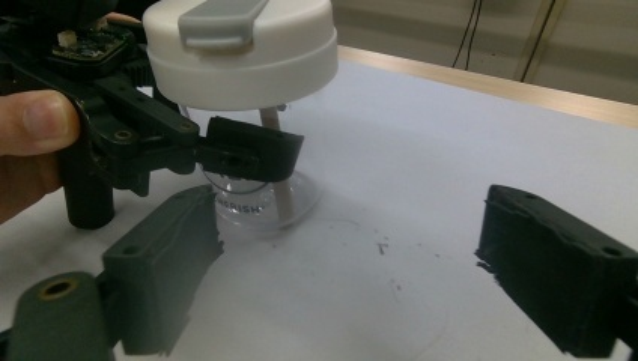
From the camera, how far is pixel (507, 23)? From the lens, pixel (507, 23) is about 119.2 centimetres away.
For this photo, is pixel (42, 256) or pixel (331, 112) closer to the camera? Comparing pixel (42, 256) and pixel (331, 112), the smaller distance from the camera belongs to pixel (42, 256).
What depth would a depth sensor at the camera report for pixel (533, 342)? From the lens, pixel (533, 342) is about 14.0 centimetres away.
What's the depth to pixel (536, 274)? Pixel (536, 274) has a depth from the camera of 8.0 centimetres.
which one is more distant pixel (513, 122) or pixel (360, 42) Of pixel (513, 122) and pixel (360, 42), the one with the larger depth is pixel (360, 42).
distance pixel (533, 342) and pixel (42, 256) Going straight from pixel (533, 342) to pixel (42, 256) covers 25.0 centimetres.
